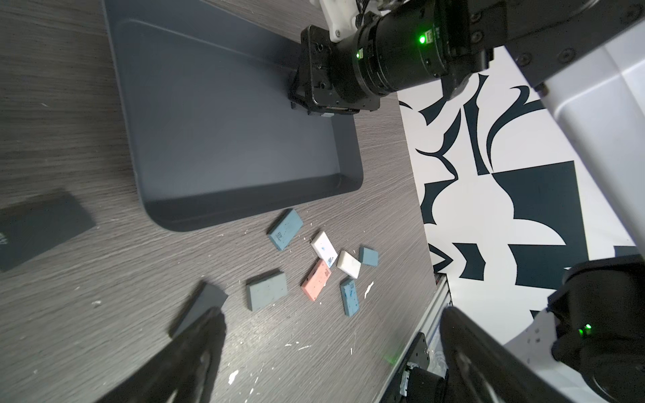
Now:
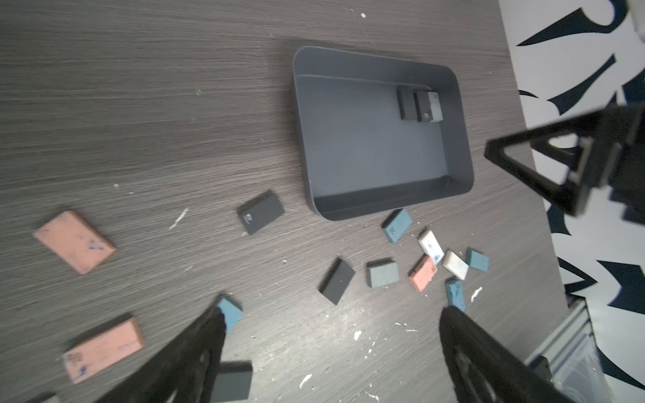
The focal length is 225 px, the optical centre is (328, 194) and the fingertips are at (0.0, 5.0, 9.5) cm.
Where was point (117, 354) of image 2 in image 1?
out of view
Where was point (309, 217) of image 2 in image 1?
[150, 229]
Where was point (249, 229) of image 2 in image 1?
[3, 262]
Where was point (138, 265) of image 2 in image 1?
out of view
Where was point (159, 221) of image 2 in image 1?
out of view
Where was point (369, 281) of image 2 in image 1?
[249, 302]
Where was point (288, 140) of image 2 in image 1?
[108, 113]
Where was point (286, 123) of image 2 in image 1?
[102, 86]
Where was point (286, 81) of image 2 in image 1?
[100, 21]
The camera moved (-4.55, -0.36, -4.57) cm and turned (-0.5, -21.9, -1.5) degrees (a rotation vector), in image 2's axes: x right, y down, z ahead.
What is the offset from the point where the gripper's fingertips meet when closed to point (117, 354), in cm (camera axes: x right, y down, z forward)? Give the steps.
Same point in image 1: out of view, so can't triangulate
Estimated depth ≈ 18.5 cm
Right of the camera ≈ -17.4 cm
Down from the camera ≈ 12.4 cm
From the fingertips = (right, down, depth) - fingertips = (-17.4, 12.4, 18.5) - (0.0, 5.0, 9.5) = (-17.4, 7.4, 9.0) cm
If I closed now, would that point be between the fingertips? no
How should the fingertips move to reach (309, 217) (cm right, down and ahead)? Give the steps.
Same point in image 1: (150, 229)
Lens distortion: small
Without the rotation = (150, 229) rotated by (0.5, 21.9, 1.5) degrees = (261, 218)
Shift in x = 261 - 309 = -48 px
Pixels from centre = 261 - 328 = -67 px
Depth = (focal length * move right - pixels from centre * move ahead) / shift = (225 * (-4.55) - (-67) * (-4.57)) / (-48) = (-1023.75 - 306.19) / (-48) = -1329.94 / (-48) = 27.7 cm
Right of the camera ≈ -2.2 cm
Down from the camera ≈ 2.7 cm
From the fingertips = (right, down, depth) - fingertips = (-2.2, 2.7, 27.7) - (0.0, 5.0, 9.5) = (-2.2, -2.3, 18.2) cm
If I closed now, would that point be between the fingertips? no
